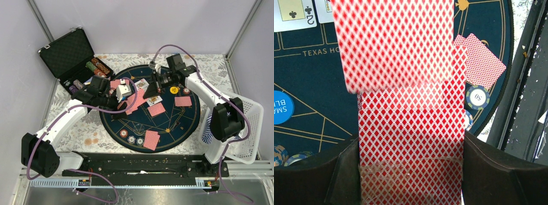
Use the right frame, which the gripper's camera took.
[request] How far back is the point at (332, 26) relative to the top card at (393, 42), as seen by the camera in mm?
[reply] About 194 mm.
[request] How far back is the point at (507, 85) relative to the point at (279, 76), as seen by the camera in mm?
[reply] About 49 mm.
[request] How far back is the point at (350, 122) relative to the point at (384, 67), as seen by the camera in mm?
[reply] About 191 mm.
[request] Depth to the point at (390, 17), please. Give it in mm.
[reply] About 92 mm.
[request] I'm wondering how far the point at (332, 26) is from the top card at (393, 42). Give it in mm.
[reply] About 240 mm.
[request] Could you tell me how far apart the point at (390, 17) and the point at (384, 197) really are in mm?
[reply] About 100 mm.
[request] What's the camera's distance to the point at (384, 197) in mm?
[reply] About 108 mm.
